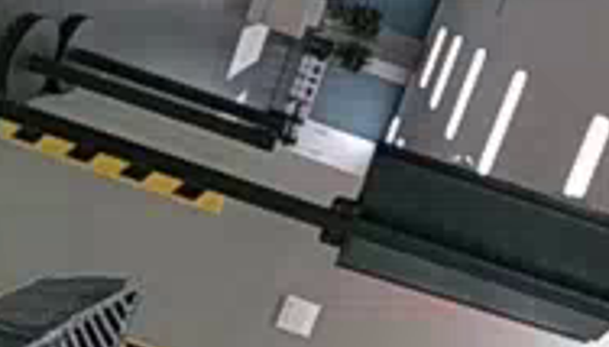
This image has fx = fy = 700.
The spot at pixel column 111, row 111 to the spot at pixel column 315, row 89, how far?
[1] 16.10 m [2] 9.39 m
[2] 9.39 m
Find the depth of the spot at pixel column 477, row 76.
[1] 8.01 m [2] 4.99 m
[1] 8.01 m
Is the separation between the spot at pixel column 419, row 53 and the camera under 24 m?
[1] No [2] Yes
[2] Yes
